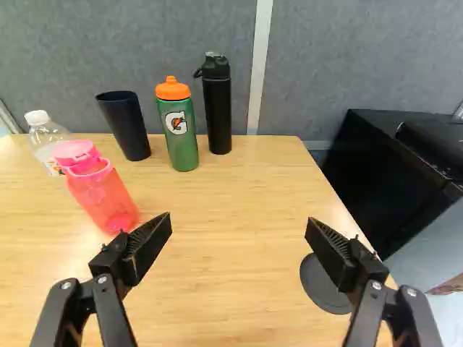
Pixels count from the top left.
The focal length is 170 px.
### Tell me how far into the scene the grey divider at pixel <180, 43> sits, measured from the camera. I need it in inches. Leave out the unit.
19.0

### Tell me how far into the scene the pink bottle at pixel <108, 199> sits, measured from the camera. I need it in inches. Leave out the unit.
10.3

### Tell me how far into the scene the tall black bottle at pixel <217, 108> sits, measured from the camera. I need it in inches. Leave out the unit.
17.7

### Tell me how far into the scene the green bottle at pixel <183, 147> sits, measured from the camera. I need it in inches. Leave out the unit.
16.7

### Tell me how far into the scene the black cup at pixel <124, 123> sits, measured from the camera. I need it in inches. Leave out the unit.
16.6

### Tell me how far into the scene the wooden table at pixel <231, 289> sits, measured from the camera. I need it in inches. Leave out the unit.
10.3

